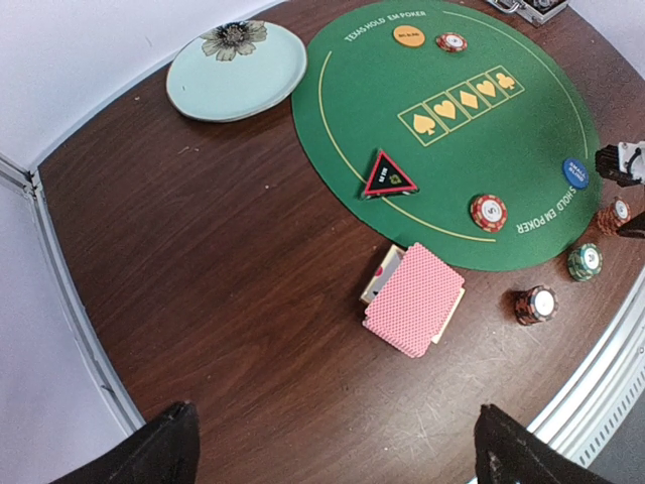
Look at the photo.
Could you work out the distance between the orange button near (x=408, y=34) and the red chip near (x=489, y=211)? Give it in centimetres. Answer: 30.8 centimetres
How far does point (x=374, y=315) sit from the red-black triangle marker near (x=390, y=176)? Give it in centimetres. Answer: 15.8 centimetres
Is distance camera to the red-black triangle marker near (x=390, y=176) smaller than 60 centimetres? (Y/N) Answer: Y
